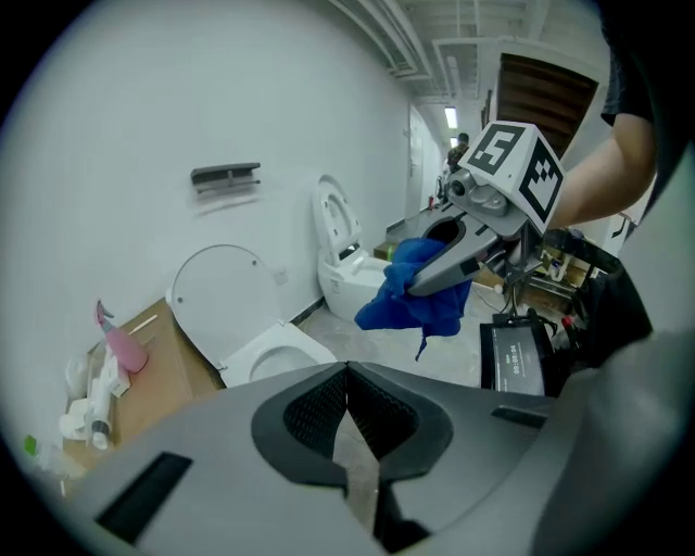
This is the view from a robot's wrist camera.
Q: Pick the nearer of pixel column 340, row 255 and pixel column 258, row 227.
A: That would be pixel column 258, row 227.
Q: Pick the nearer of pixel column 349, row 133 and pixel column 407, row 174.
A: That would be pixel column 349, row 133.
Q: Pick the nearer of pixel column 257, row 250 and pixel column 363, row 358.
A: That would be pixel column 257, row 250.
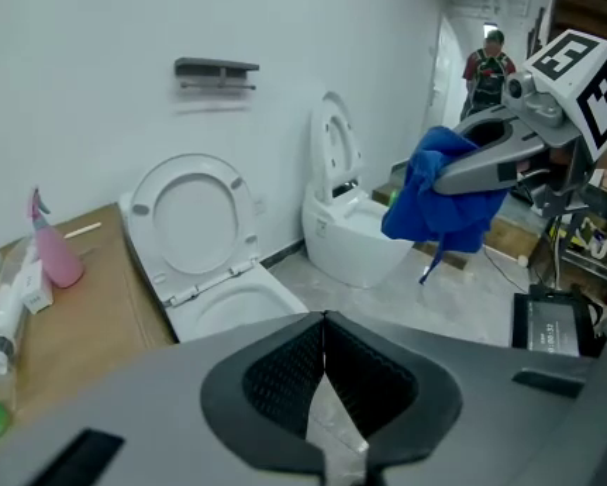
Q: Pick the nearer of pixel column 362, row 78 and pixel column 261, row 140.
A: That would be pixel column 261, row 140.
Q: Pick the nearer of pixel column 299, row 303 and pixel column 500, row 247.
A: That would be pixel column 299, row 303.
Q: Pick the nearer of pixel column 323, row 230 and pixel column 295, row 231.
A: That would be pixel column 323, row 230.
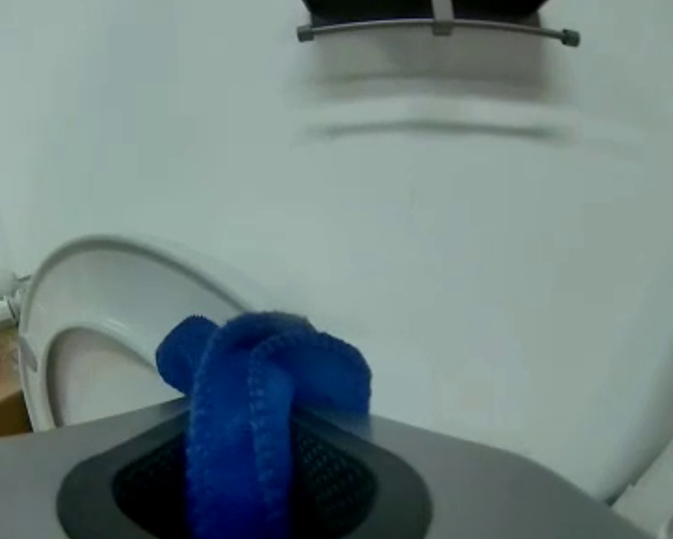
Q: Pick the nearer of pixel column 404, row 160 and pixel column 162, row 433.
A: That would be pixel column 162, row 433.
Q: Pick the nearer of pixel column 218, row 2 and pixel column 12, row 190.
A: That would be pixel column 218, row 2.
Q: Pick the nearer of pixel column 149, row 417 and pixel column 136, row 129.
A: That would be pixel column 149, row 417.
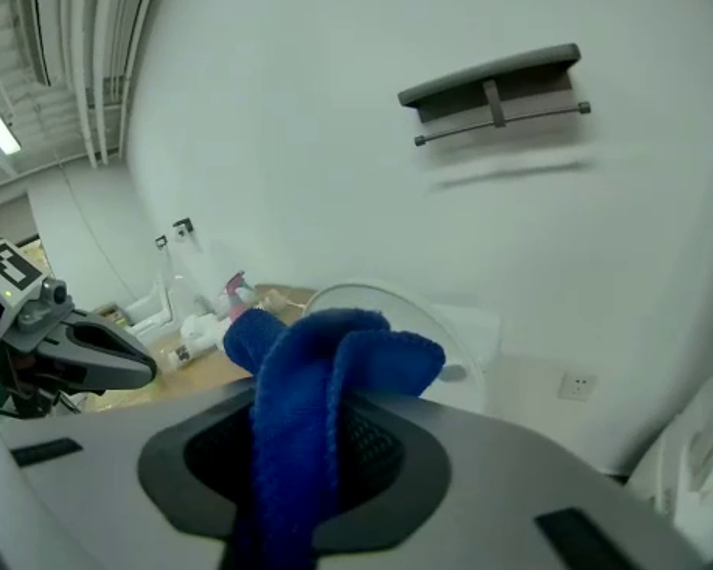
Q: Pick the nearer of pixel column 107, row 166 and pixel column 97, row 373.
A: That would be pixel column 97, row 373.
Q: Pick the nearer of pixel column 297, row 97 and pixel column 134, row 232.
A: That would be pixel column 297, row 97.
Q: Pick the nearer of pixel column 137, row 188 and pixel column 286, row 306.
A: That would be pixel column 286, row 306.
